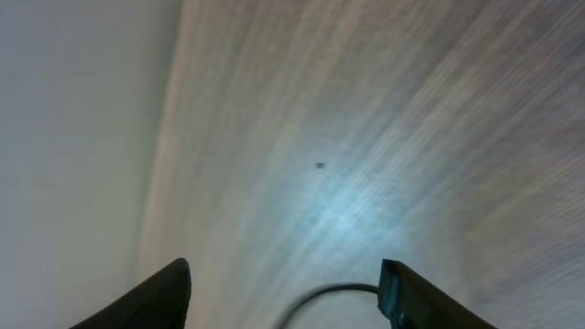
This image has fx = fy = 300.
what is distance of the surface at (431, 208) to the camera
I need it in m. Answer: ~0.168 m
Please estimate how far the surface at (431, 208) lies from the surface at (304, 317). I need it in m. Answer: ~0.161 m
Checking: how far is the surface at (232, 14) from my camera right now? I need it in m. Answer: ~0.241 m
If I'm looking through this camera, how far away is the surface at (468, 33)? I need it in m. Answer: ~0.139 m
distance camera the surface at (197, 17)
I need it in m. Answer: ~0.273 m
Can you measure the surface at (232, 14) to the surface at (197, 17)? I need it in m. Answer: ~0.052 m
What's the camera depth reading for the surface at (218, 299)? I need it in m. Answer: ~0.367 m
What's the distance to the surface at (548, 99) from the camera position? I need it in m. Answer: ~0.125 m
